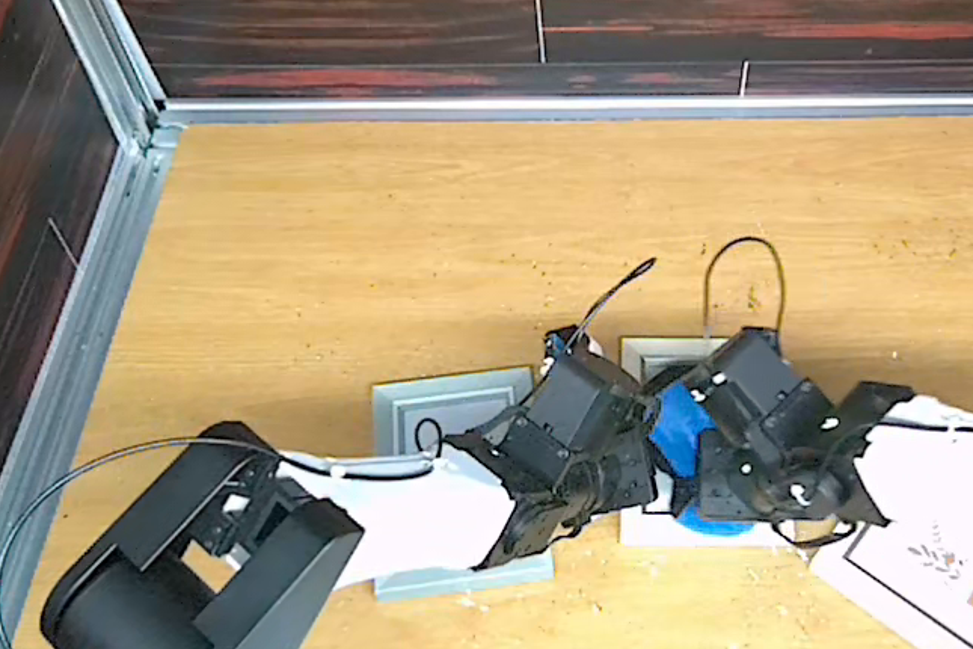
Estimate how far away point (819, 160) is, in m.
1.19
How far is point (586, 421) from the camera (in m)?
0.74
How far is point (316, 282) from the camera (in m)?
1.10
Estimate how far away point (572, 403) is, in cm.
74.1
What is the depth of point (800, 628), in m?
0.87
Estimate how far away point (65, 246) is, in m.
1.12
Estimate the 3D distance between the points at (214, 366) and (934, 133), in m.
0.78
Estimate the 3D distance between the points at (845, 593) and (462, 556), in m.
0.38
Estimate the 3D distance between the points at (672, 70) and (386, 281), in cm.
39.8
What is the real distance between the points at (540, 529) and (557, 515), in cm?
1.6
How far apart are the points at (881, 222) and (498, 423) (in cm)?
53.1
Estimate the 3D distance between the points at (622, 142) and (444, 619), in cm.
53.8
